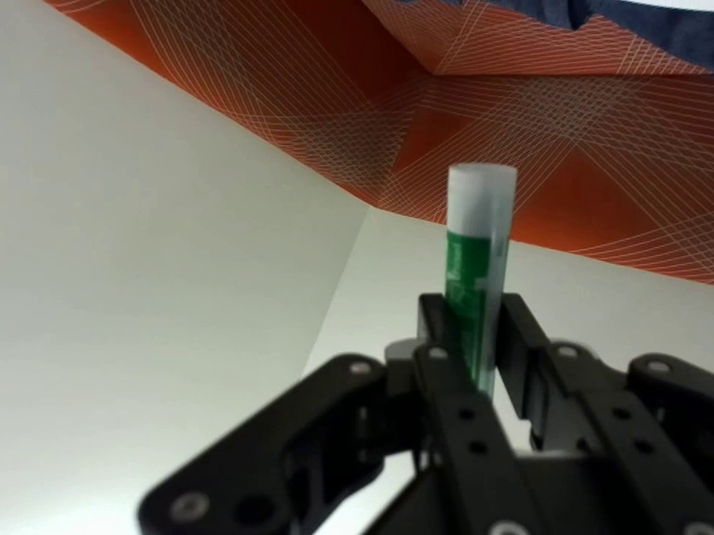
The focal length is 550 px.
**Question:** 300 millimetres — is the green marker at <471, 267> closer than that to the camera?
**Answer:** Yes.

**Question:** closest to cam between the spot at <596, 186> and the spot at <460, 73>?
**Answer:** The spot at <596, 186>.

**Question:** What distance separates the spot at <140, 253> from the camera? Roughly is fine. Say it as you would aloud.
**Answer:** One thousand one hundred sixty millimetres.

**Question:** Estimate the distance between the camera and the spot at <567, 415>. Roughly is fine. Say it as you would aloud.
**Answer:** One hundred four millimetres.

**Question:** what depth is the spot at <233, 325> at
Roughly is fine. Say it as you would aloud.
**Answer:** One thousand four hundred eleven millimetres.

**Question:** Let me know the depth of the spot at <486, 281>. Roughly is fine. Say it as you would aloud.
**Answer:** One hundred fifty millimetres.

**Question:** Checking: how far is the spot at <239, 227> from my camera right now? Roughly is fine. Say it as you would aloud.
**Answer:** One thousand three hundred twenty-eight millimetres.

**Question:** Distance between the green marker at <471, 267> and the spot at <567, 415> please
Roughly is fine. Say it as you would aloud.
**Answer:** Fifty-four millimetres.

